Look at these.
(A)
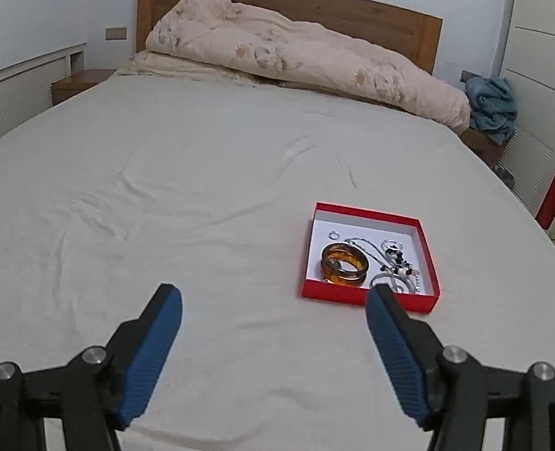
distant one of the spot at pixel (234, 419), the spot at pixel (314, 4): spot at pixel (314, 4)
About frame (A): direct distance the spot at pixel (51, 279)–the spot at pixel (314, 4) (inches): 72.7
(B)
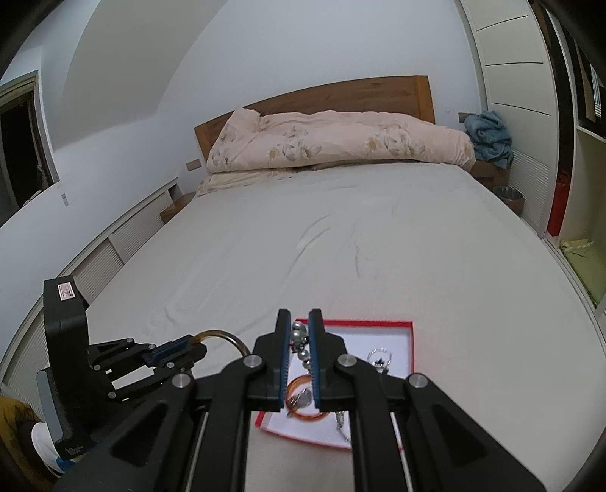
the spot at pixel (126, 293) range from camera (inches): 27.5
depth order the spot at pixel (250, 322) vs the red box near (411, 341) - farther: spot at pixel (250, 322)
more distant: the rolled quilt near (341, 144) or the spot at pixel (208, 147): spot at pixel (208, 147)
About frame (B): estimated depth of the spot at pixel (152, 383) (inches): 5.1
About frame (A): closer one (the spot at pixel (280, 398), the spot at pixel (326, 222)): spot at pixel (280, 398)
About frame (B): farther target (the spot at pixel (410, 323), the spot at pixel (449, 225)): spot at pixel (449, 225)
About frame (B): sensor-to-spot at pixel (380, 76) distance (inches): 46.3
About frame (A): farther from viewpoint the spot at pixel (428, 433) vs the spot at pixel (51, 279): spot at pixel (51, 279)
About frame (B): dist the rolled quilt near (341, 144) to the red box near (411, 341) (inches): 42.3
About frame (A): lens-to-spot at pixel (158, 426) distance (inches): 11.2
